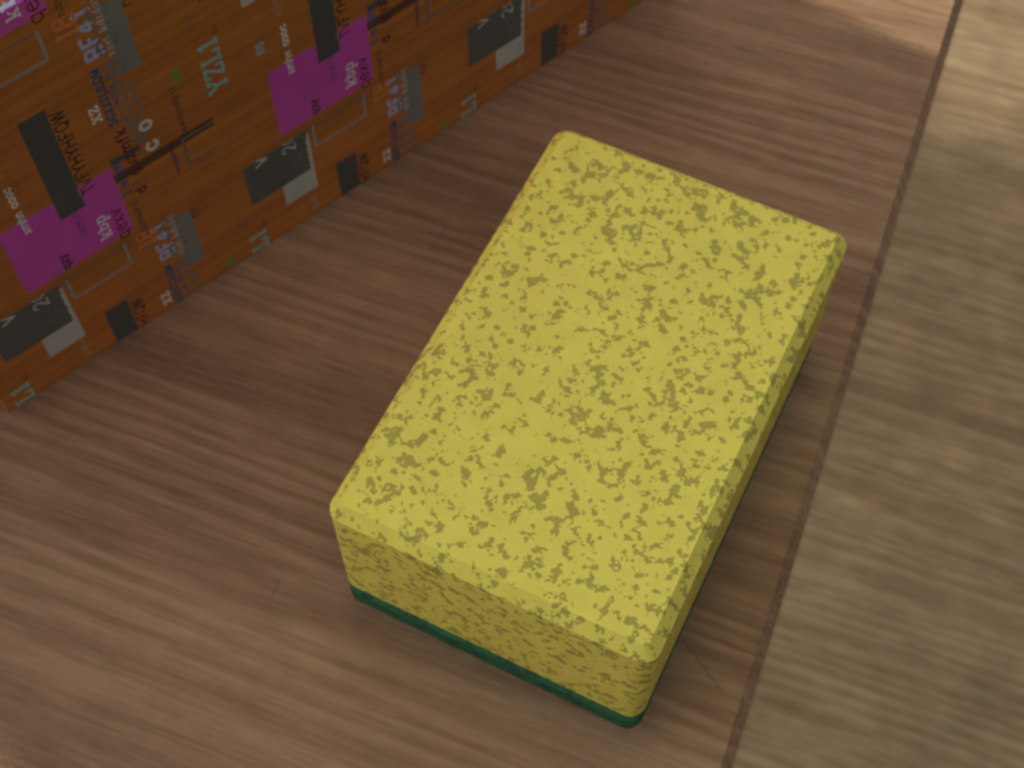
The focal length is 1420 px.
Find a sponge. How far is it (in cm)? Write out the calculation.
Location: (586, 424)
Edge pixels: (467, 652), (684, 175)
Size in the image = √((684 − 467)² + (652 − 175)²) = 524 px
True size ≈ 9.2 cm
Depth = focal length × true size ÷ size in the image = 1420 × 9.2 ÷ 524 = 24.9 cm
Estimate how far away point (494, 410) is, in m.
0.230
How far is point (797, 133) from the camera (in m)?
0.306
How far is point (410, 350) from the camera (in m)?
0.280
